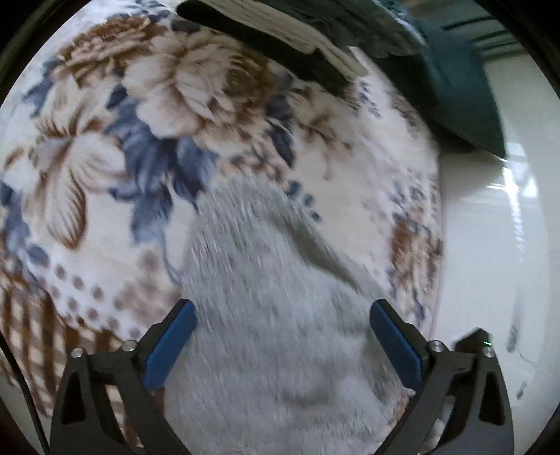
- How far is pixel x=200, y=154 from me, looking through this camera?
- 0.172 meters
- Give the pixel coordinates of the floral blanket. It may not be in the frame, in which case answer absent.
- x=123, y=140
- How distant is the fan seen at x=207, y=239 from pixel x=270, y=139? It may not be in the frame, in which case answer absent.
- absent
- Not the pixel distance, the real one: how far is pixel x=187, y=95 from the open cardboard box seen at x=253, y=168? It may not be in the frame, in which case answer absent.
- absent
